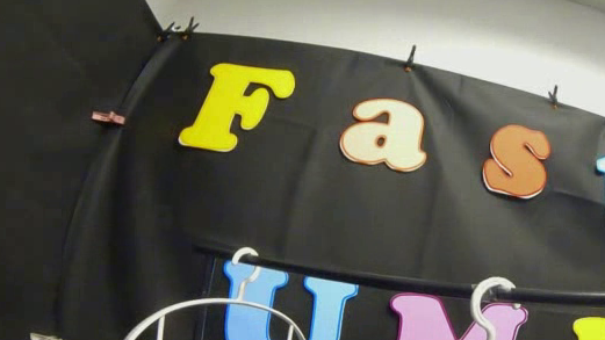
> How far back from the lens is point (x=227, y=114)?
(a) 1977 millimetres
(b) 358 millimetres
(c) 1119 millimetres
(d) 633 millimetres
(c)
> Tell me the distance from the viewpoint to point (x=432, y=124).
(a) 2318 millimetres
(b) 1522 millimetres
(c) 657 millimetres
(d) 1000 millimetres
(d)
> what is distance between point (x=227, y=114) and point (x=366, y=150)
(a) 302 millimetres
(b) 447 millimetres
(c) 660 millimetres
(b)
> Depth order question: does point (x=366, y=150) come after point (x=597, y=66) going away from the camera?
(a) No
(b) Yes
(a)
